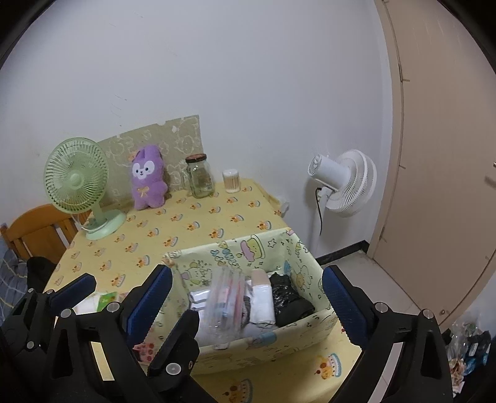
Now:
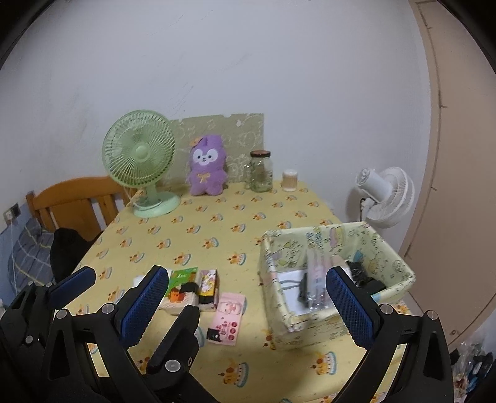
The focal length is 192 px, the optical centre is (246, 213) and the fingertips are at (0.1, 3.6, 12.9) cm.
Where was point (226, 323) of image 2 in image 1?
[145, 345]
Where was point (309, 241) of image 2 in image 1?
[217, 258]
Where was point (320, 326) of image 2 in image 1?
[206, 361]
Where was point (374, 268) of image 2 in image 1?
[301, 284]
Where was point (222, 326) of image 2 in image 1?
[141, 347]
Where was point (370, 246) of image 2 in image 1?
[295, 258]
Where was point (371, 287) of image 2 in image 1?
[291, 310]
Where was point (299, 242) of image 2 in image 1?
[205, 261]
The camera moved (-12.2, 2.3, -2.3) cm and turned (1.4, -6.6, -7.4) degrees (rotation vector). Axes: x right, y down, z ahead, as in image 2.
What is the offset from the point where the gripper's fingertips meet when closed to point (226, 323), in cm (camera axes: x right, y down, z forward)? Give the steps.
Match in image 1: (145, 345)
Lens distortion: too large to triangulate
Estimated depth ≈ 24.0 cm
Right of the camera ≈ -2.8 cm
Down from the camera ≈ 15.7 cm
Offset = (right, down, depth) - fingertips = (-2.8, 15.7, 24.0) - (0.1, 3.6, 12.9) = (-2.9, 12.1, 11.1) cm
If I closed now, would that point be between the fingertips? no
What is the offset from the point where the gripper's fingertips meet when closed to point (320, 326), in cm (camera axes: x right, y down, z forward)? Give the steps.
Match in image 1: (206, 361)
Lens distortion: too large to triangulate
Estimated depth ≈ 17.0 cm
Right of the camera ≈ 8.0 cm
Down from the camera ≈ 12.2 cm
Offset = (right, down, depth) - fingertips = (8.0, 12.2, 17.0) - (0.1, 3.6, 12.9) = (7.9, 8.6, 4.1) cm
If I closed now, would that point be between the fingertips? no
